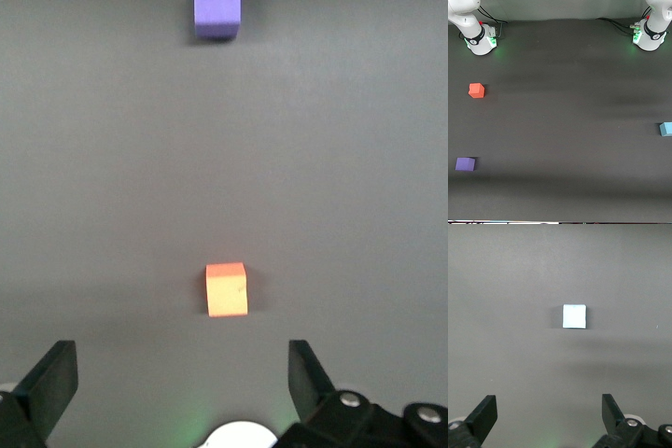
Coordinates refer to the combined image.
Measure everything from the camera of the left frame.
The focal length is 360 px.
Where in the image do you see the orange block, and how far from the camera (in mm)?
(226, 290), 556 mm

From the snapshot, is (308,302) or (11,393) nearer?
(11,393)

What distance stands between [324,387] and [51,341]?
0.626 metres

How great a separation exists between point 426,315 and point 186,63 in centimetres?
57.9

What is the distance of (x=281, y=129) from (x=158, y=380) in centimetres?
48.2

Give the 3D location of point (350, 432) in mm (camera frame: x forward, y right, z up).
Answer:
(94, 32, -54)

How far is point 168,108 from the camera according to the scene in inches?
22.01

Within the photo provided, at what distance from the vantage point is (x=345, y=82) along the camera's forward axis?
1.851ft

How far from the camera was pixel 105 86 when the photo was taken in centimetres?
54.9

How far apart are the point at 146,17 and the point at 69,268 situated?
1.374 feet

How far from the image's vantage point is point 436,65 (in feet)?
1.858

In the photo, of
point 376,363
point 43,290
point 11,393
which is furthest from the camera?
point 376,363

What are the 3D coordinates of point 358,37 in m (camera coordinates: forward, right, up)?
(0.553, 0.200, 0.281)

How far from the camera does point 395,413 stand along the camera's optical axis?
0.669 metres

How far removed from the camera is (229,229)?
0.597 m

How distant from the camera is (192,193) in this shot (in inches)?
23.00

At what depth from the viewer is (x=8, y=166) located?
0.563 metres

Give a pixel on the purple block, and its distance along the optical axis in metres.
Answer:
[217, 18], 0.491 metres

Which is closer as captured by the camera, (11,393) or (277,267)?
(11,393)
